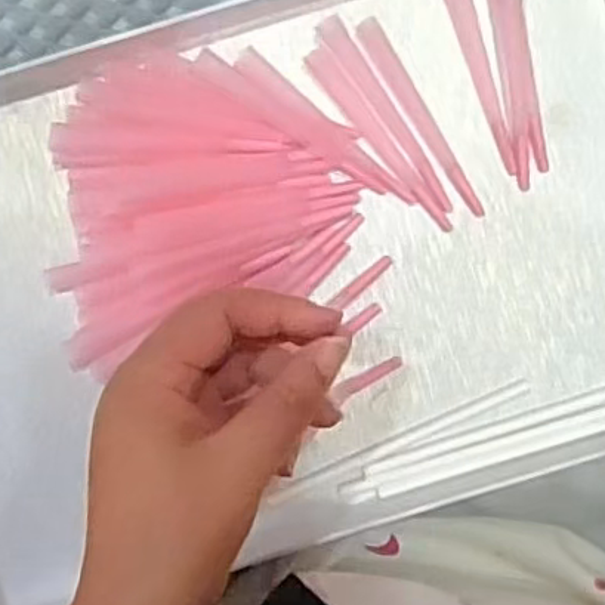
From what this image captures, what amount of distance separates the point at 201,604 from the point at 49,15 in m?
0.302

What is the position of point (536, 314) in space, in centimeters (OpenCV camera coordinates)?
(11.5, 0.6, 41.8)

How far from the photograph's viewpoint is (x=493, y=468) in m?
0.423

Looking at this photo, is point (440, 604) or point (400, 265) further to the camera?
point (400, 265)

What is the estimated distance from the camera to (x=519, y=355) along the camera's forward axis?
0.420 meters

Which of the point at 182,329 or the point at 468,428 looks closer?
the point at 182,329

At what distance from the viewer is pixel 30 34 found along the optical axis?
43.9 centimetres

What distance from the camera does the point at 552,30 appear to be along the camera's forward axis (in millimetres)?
407

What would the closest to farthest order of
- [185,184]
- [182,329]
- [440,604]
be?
[182,329] < [440,604] < [185,184]

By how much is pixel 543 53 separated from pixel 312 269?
6.09 inches

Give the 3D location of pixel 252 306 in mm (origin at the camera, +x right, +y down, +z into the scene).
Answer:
(-19, 1, 325)

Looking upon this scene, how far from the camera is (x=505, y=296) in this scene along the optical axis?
41.7cm

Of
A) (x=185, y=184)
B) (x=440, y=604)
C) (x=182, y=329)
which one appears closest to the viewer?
(x=182, y=329)

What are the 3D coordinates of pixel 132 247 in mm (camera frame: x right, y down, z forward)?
(-77, -25, 389)

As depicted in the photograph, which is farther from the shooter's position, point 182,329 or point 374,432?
point 374,432

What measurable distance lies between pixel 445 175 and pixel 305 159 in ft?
0.229

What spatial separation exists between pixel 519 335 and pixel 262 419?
6.65 inches

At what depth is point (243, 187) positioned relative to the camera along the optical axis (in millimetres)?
400

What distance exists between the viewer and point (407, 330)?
1.378 feet

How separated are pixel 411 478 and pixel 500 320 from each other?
0.089 m

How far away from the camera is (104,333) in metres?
0.398

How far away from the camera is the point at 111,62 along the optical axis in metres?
0.410

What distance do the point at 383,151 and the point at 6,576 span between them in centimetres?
27.5
